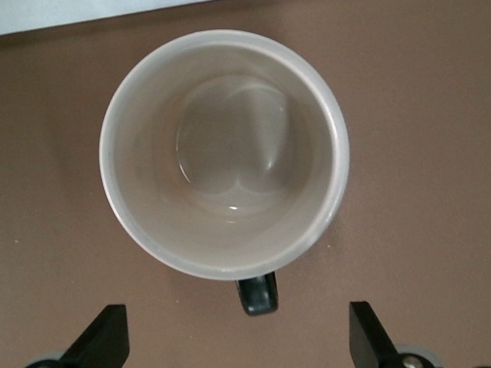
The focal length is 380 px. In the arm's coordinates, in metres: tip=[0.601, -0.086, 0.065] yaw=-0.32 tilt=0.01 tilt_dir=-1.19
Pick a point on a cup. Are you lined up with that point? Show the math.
Cup: pixel (224, 140)
Spot straight below the gripper: (240, 299)
Error right in the picture ≈ -0.011 m
Error up in the picture ≈ 0.070 m
Picture right, in the arm's axes = (cos(yaw), sin(yaw)) = (cos(-0.32), sin(-0.32)) = (0.949, -0.315)
Picture up, in the arm's axes = (-sin(yaw), cos(yaw)) = (0.315, 0.949)
Move = error right × picture right + error up × picture up = -0.011 × (0.949, -0.315) + 0.070 × (0.315, 0.949) = (0.012, 0.070) m
New position = tip + move = (0.601, -0.086) + (0.012, 0.070) = (0.613, -0.016) m
Distance to move = √(0.012² + 0.070²) = 0.071 m
Lined up (within 0.02 m)? 0.071 ≥ 0.02, so no
